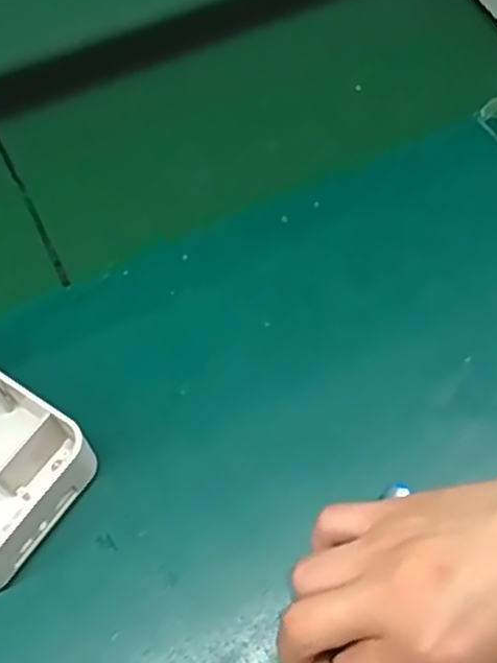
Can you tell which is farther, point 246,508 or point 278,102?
point 278,102

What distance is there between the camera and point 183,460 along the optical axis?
1.309ft

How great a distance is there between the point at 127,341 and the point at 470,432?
8.43 inches

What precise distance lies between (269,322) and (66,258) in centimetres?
15.0

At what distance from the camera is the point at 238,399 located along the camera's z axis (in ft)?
1.380

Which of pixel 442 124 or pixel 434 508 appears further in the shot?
pixel 442 124

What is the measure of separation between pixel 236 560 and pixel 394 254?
0.725 ft

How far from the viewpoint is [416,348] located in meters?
0.436

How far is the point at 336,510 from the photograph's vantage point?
30.6cm

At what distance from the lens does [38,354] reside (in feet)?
1.439

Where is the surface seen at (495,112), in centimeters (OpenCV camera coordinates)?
(18.1, -15.8, 52.9)

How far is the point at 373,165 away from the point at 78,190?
0.695ft

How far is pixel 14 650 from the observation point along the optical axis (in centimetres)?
35.8

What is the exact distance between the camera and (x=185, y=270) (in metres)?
0.471

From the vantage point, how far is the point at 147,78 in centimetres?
58.9

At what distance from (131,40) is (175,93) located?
0.078 metres

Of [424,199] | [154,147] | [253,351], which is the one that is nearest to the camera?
[253,351]

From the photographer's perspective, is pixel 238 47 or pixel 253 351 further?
pixel 238 47

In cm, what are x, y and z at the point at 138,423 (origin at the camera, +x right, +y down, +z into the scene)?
(-6.3, 5.4, 41.1)

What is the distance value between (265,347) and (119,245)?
0.434 feet

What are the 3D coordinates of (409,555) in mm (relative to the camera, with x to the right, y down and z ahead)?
(63, 88, 269)

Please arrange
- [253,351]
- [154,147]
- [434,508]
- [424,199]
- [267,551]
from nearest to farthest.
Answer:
[434,508]
[267,551]
[253,351]
[424,199]
[154,147]

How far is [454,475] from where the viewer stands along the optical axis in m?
0.403
